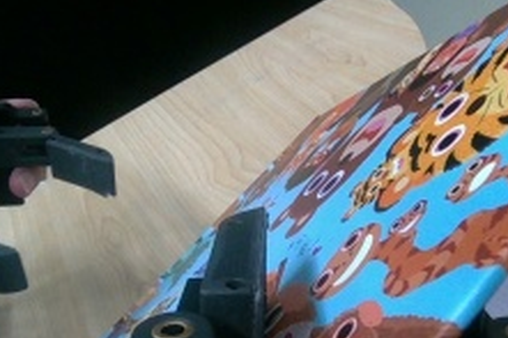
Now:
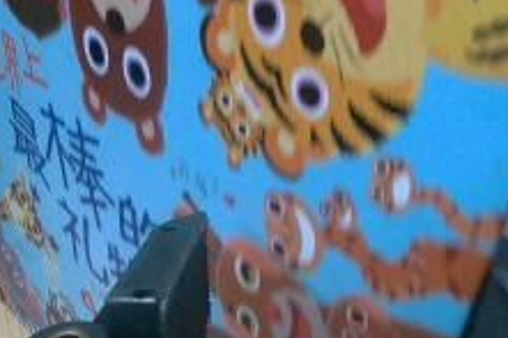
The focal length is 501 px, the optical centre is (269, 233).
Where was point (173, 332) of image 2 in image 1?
on the gripper
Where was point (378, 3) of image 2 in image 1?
moved
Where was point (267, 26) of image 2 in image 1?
moved
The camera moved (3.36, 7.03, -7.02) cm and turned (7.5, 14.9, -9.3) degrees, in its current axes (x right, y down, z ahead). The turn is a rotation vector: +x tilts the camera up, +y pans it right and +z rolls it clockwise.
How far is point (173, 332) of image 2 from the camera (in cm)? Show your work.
In image 1: it moves with the camera, so can't triangulate
Depth ≈ 8.0 cm
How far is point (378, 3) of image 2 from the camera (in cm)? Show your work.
In image 1: it moved, so can't triangulate
Depth ≈ 7.0 cm
